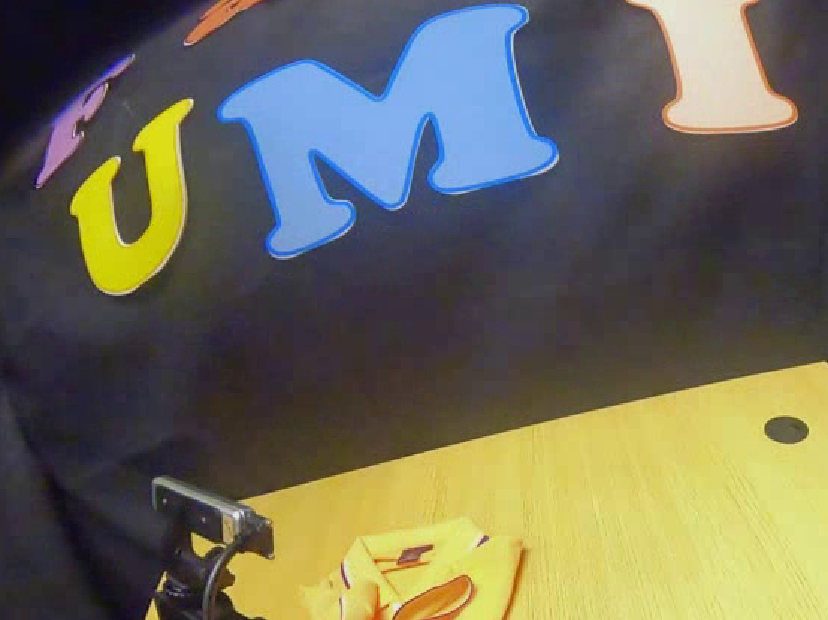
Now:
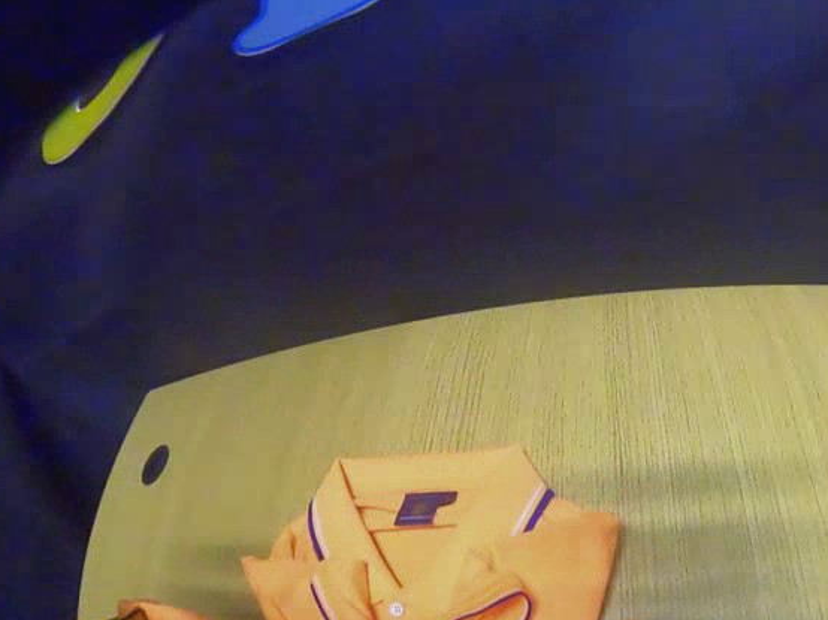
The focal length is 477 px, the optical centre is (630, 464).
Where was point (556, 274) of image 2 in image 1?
[486, 417]
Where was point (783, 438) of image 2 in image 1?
[624, 490]
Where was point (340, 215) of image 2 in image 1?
[345, 384]
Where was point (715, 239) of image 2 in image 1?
[579, 380]
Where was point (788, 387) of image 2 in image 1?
[630, 462]
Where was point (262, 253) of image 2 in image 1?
[292, 408]
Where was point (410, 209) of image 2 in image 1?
[389, 381]
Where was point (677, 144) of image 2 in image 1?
[539, 323]
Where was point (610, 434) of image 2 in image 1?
[521, 504]
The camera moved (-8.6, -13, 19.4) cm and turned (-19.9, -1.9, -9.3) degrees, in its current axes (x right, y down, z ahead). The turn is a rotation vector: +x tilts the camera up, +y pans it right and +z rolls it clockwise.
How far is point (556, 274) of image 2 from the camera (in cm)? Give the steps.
In image 1: (486, 417)
Lens distortion: too large to triangulate
Estimated depth ~ 40.6 cm
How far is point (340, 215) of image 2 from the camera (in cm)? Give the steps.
In image 1: (345, 384)
Lens distortion: too large to triangulate
Estimated depth ~ 30.9 cm
